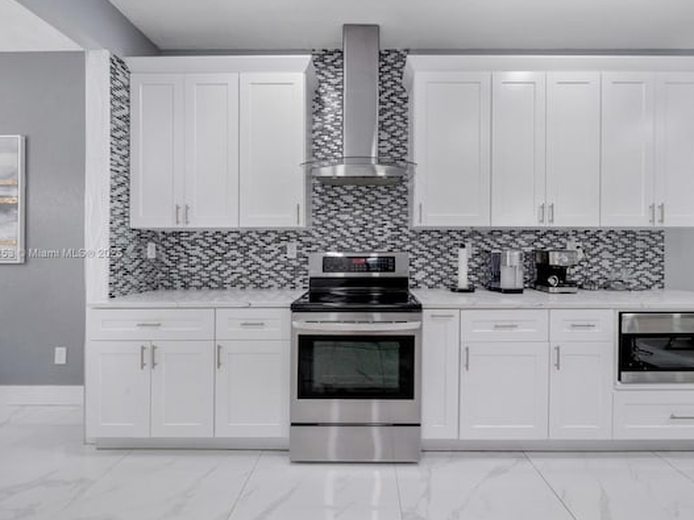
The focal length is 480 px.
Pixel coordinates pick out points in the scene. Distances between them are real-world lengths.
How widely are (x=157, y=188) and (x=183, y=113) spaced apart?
20.6 inches

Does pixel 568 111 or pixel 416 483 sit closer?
pixel 416 483

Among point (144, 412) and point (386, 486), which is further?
point (144, 412)

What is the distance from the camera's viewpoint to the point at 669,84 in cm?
302

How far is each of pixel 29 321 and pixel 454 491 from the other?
3318mm

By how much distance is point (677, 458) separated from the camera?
8.74ft

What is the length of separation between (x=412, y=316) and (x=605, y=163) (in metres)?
1.66

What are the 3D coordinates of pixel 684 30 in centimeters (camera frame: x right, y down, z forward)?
(231, -157, 314)

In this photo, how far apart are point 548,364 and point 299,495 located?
60.9 inches

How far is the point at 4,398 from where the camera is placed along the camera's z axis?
377 cm

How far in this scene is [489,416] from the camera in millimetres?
2760

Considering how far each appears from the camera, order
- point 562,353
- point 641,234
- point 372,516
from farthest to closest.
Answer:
1. point 641,234
2. point 562,353
3. point 372,516

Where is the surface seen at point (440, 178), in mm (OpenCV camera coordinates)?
(619, -538, 3130)

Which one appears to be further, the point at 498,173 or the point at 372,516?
the point at 498,173

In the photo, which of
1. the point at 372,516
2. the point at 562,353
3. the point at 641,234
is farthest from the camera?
the point at 641,234

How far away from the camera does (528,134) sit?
3.09m

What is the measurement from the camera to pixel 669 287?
3.44 m

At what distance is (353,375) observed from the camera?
8.97 feet

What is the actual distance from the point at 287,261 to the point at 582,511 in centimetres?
238

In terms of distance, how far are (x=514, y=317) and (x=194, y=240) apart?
2323 mm

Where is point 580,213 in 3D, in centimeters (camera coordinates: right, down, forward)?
(154, -30, 307)

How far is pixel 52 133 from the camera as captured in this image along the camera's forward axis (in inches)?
148

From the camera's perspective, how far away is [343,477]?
101 inches
